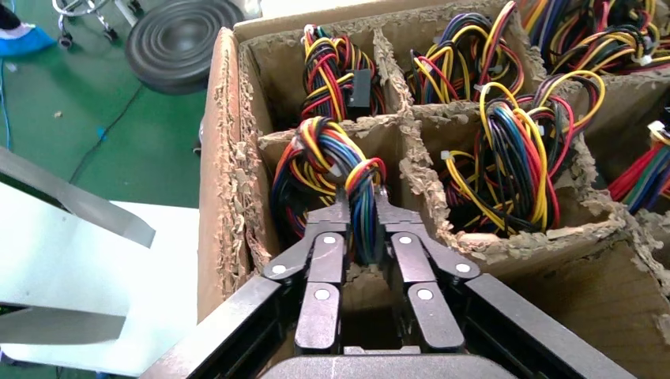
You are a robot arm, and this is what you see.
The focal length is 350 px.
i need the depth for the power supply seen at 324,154 Around 15.1 centimetres.
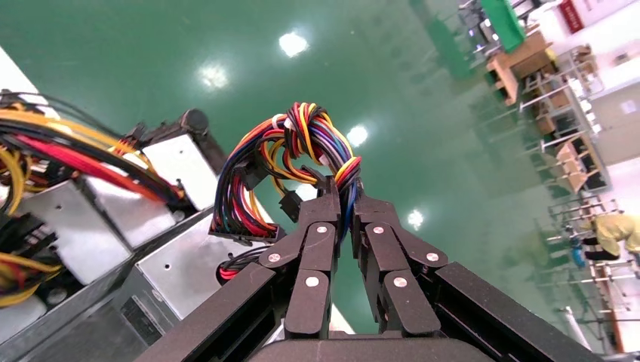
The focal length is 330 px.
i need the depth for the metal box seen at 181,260 Around 21.7 centimetres.
